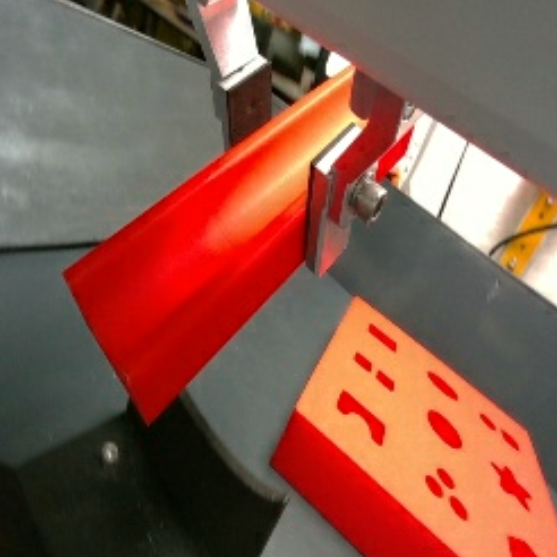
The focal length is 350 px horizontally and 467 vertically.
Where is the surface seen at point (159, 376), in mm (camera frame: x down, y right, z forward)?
(20, -32, 94)

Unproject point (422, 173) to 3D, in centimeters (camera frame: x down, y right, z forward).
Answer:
(-13.9, 25.2, 62.5)

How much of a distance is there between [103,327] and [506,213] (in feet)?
2.071

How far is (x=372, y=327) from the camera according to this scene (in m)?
0.427

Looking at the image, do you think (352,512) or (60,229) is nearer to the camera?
(352,512)

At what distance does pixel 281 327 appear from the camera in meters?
0.433

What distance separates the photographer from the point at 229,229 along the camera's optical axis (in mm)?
105

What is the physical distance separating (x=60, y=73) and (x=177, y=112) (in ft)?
0.504

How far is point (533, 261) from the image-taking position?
1.783 feet

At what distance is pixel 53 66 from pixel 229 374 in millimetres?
303

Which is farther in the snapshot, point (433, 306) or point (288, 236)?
point (433, 306)

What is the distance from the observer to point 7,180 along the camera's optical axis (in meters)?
0.310

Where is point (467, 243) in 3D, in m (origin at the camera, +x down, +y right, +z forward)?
(-0.039, 0.277, 0.524)

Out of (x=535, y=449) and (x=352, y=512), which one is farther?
(x=535, y=449)

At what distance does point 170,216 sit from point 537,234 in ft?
1.907

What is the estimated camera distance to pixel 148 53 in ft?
1.524

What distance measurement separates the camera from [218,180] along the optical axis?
0.110m

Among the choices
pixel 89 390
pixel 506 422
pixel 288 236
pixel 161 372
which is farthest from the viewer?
pixel 506 422

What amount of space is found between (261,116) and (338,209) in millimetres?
51

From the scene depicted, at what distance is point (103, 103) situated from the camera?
1.306ft

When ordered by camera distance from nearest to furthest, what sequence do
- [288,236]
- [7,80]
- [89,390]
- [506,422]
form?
[288,236] → [89,390] → [7,80] → [506,422]

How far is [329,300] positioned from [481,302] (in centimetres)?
21.4

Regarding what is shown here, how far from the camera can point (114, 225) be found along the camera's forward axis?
15.19 inches
